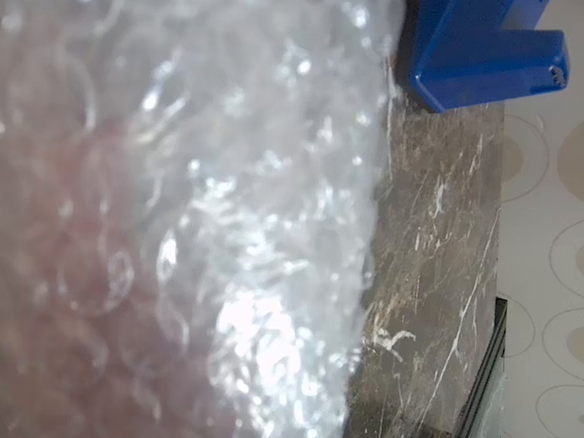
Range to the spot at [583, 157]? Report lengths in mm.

578

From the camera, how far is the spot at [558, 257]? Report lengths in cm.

63.4

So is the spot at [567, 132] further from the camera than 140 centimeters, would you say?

No.

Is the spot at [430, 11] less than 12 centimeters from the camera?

No.

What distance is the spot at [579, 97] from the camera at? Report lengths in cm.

55.5

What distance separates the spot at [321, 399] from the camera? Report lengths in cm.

7.4

